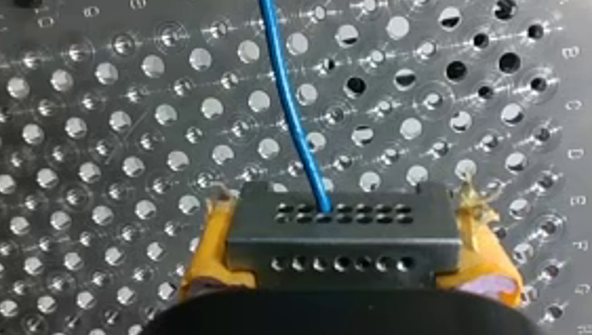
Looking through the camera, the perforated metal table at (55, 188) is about 29.5 cm away.
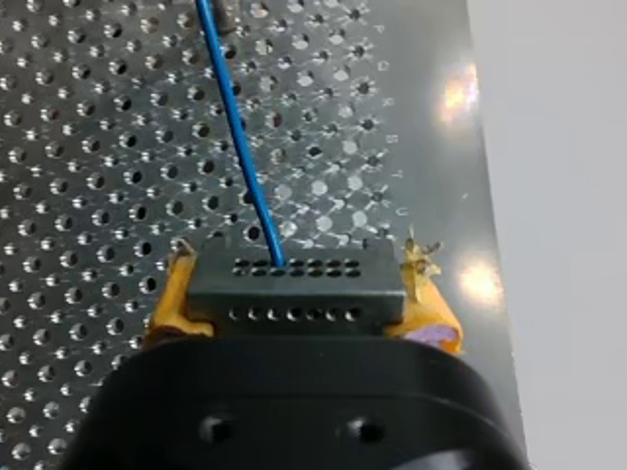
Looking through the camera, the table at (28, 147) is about 33.5 cm away.
